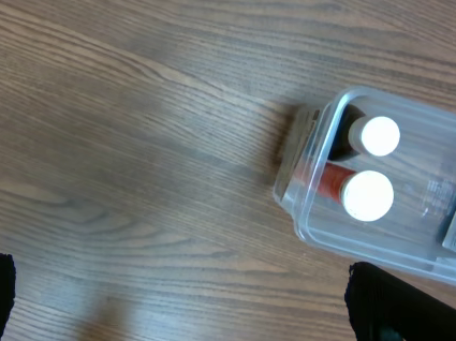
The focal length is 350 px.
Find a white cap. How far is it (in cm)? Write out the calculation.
Pixel: (367, 194)
Opposite edges: (366, 171), (366, 221)
Size in the image = 221 - 171 = 50 px
Physical size ≈ 3.3 cm
Depth = focal length × physical size / size in the image = 350 × 3.3 / 50 = 23.1 cm
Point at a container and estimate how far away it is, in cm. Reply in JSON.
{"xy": [396, 241], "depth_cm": 39.1}
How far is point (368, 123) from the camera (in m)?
0.252
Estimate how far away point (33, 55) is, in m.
0.341
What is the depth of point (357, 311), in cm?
9.0
